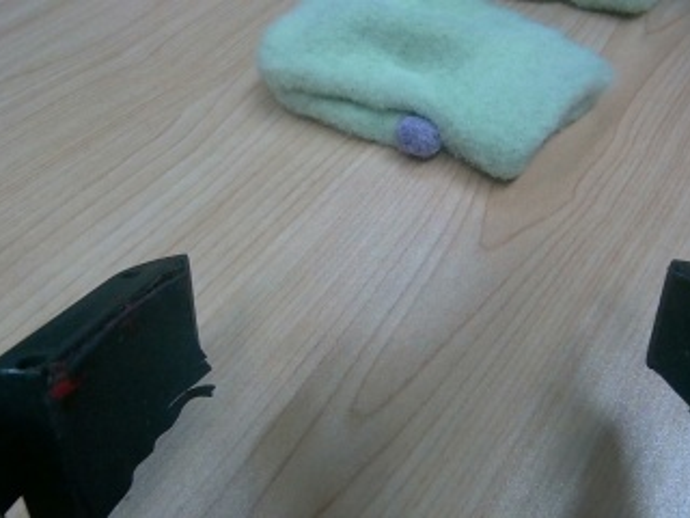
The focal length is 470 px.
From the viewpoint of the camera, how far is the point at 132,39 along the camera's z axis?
0.23m

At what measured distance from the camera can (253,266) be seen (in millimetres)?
139

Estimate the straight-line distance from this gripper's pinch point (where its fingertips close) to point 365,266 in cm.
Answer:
2.5

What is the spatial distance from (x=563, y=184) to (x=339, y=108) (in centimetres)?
7.8

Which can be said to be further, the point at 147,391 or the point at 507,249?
the point at 507,249

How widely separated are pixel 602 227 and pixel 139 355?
0.12 metres

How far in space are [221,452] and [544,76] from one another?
14.1cm

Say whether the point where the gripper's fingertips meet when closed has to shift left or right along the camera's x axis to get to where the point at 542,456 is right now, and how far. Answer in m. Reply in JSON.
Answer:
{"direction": "right", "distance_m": 0.025}

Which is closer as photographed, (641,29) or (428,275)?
(428,275)

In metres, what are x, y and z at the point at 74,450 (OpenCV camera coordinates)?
(-0.035, 0.025, 0.063)

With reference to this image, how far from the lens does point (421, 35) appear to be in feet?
0.51

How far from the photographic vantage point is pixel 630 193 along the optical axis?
135 mm

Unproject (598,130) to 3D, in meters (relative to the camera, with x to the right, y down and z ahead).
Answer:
(0.086, -0.043, 0.152)

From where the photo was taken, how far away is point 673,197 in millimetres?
132

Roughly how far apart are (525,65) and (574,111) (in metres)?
0.02

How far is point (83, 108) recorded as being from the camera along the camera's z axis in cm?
20.0

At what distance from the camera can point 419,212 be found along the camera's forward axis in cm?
14.2

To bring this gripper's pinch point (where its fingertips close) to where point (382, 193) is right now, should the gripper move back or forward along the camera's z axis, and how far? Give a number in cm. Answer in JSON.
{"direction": "forward", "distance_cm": 3.7}

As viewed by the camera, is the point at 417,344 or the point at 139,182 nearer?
the point at 417,344

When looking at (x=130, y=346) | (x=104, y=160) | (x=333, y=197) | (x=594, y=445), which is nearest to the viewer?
(x=130, y=346)

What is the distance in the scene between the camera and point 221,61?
0.21 m

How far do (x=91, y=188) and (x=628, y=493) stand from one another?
0.18 metres

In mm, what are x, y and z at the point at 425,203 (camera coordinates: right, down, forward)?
(25, -17, 144)

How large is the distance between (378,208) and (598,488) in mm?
93

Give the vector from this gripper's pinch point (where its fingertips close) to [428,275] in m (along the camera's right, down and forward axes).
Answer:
(0.005, -0.003, 0.016)

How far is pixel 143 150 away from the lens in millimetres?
179

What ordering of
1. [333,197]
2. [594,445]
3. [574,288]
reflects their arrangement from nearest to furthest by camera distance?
[594,445]
[574,288]
[333,197]
